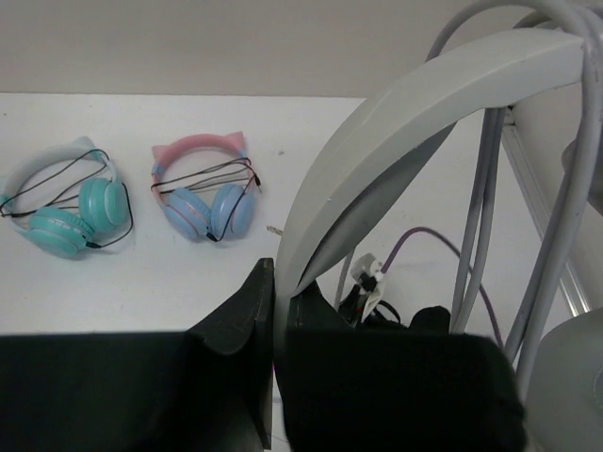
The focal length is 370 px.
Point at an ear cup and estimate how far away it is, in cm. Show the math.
Position in the image: (57, 231)
Edges: (49, 252), (69, 212)
Span in the image = √((69 − 49)² + (252 − 212)²) = 45 px
Real span ≈ 7.0 cm
Distance = focal length × real span / span in the image = 370 × 7.0 / 45 = 57.6 cm
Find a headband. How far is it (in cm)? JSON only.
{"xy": [231, 143], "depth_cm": 67.7}
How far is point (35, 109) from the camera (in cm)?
68.4
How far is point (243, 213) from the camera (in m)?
0.605
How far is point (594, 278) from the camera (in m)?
0.748
